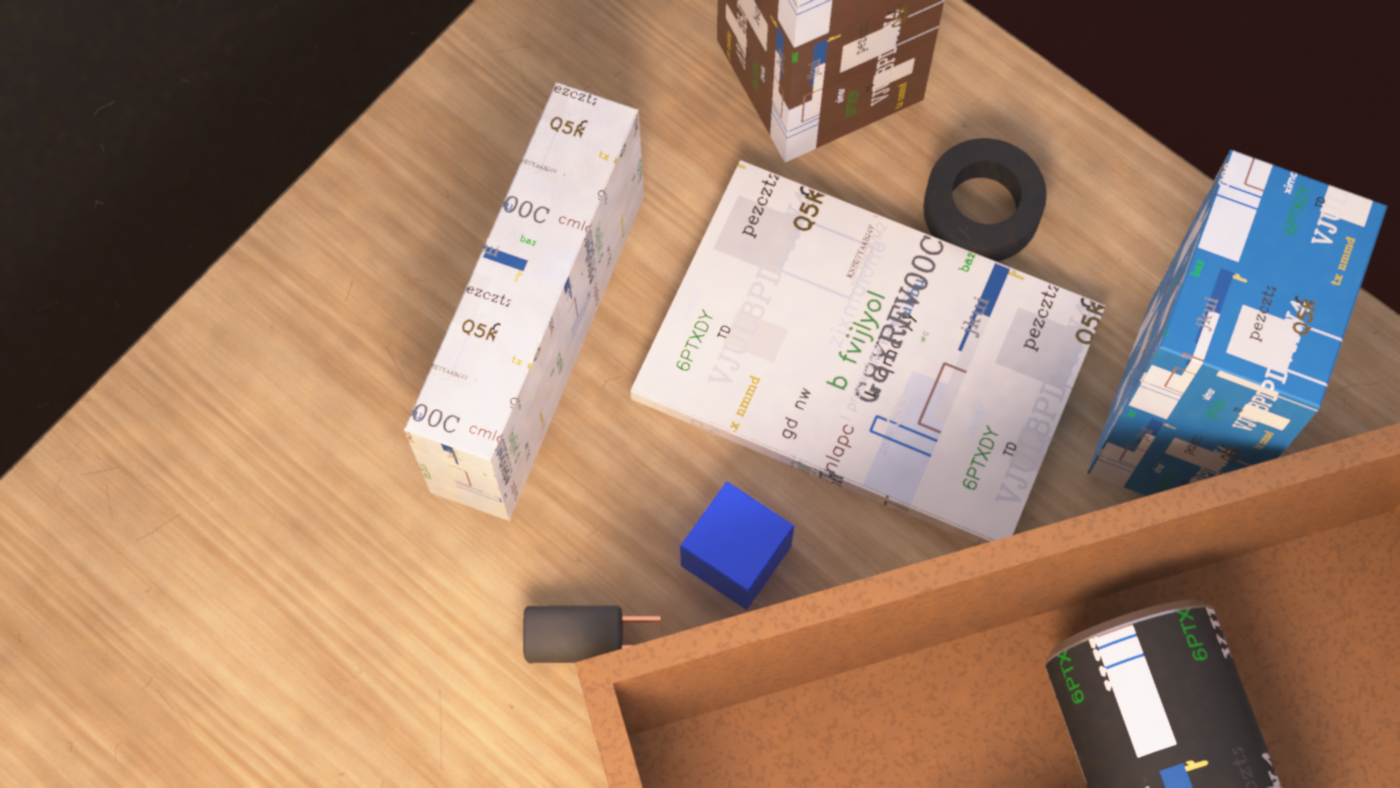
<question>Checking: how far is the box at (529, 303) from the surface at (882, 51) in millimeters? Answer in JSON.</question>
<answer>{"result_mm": 200}</answer>
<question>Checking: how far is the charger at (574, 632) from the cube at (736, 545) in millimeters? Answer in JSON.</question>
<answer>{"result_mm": 79}</answer>
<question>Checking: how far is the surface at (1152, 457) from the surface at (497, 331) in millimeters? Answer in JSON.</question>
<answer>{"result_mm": 284}</answer>
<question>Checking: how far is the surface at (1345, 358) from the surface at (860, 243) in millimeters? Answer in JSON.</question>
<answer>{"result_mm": 228}</answer>
